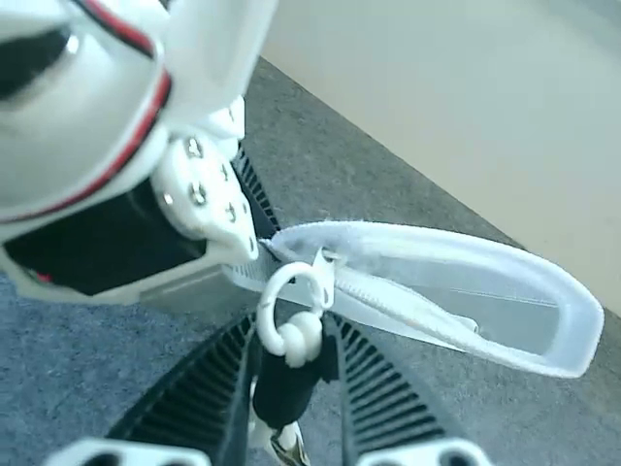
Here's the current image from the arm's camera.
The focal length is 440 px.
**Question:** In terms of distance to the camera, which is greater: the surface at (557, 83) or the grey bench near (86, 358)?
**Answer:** surface at (557, 83)

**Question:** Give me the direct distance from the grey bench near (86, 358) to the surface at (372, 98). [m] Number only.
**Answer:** 0.408

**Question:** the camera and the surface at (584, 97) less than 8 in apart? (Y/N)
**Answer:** N

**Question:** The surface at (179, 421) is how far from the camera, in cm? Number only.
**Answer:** 8.0

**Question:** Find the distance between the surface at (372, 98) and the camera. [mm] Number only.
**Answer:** 524

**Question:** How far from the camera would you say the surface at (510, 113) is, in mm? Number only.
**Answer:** 457

